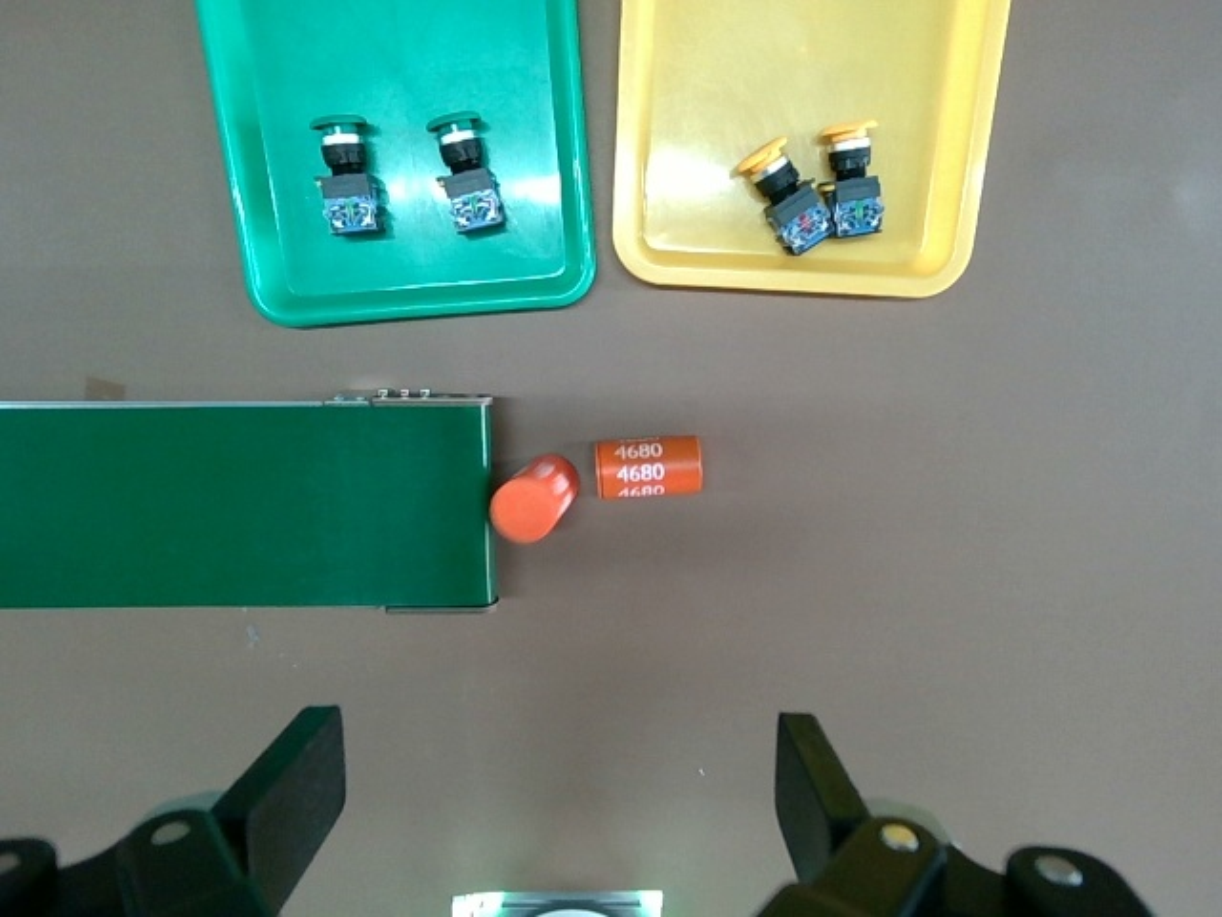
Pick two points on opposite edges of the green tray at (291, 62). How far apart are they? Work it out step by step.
Physical size ≈ 25.0 cm
Edge pixels: (228, 165), (582, 139)
Size in pixels = √((582 - 228)² + (165 - 139)²) = 355 px
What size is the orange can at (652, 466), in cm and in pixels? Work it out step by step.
Physical size ≈ 8.0 cm
Edge pixels: (597, 470), (702, 463)
Size in pixels = √((702 - 597)² + (470 - 463)²) = 105 px
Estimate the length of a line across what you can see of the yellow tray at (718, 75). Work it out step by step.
Physical size ≈ 26.3 cm
Edge pixels: (617, 136), (985, 149)
Size in pixels = √((985 - 617)² + (149 - 136)²) = 368 px
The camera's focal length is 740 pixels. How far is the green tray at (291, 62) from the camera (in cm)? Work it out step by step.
Distance = focal length × physical size / size in pixels = 740 × 25.0 / 355 = 52.1 cm
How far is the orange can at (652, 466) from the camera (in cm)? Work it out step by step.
Distance = focal length × physical size / size in pixels = 740 × 8.0 / 105 = 56.4 cm
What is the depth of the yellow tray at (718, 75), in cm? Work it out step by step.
Distance = focal length × physical size / size in pixels = 740 × 26.3 / 368 = 52.9 cm
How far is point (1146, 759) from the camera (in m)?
0.677
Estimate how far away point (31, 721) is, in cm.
63.3
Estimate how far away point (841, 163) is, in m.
0.525
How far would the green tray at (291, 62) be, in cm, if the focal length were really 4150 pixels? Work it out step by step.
Distance = focal length × physical size / size in pixels = 4150 × 25.0 / 355 = 292.3 cm
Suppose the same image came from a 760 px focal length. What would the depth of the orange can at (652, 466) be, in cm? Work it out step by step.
Distance = focal length × physical size / size in pixels = 760 × 8.0 / 105 = 57.9 cm
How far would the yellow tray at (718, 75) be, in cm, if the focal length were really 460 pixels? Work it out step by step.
Distance = focal length × physical size / size in pixels = 460 × 26.3 / 368 = 32.9 cm
